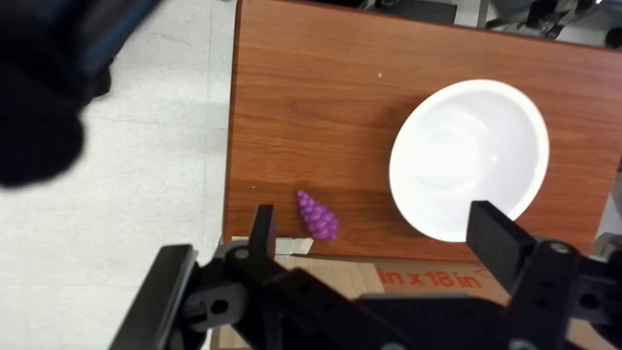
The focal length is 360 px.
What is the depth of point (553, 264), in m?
0.106
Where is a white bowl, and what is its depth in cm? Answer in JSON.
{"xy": [469, 153], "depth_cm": 51.2}
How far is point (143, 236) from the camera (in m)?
1.251
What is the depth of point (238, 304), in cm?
11.4
